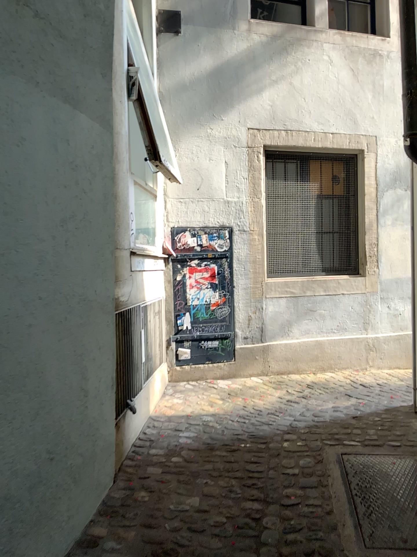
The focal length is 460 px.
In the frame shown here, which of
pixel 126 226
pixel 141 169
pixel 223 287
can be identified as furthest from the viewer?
pixel 223 287

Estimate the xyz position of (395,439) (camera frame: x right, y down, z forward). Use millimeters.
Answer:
(1179, 1030, 2941)

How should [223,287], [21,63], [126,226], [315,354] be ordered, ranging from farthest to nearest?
[315,354] → [223,287] → [126,226] → [21,63]

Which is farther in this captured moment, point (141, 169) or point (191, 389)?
point (191, 389)

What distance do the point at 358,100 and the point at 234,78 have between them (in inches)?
52.6

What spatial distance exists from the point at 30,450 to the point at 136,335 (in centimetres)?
152

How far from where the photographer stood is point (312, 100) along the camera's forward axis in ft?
14.9

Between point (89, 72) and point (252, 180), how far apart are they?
2352 millimetres

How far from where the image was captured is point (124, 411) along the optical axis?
268 cm

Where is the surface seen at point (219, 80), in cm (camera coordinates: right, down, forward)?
(9, -180, 425)

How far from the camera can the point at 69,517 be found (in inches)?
79.3

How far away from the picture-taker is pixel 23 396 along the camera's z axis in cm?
169

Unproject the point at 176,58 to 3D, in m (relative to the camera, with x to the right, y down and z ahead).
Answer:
(-0.30, -1.95, 4.16)

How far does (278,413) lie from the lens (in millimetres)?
3467

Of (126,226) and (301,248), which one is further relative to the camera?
(301,248)

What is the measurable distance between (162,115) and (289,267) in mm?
1852

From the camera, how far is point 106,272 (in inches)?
97.6

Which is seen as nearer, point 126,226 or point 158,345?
point 126,226

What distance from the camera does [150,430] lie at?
3.16 metres

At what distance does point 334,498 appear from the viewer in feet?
7.58

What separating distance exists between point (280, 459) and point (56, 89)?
2304mm

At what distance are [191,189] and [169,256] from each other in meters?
0.64

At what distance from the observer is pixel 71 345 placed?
2053mm
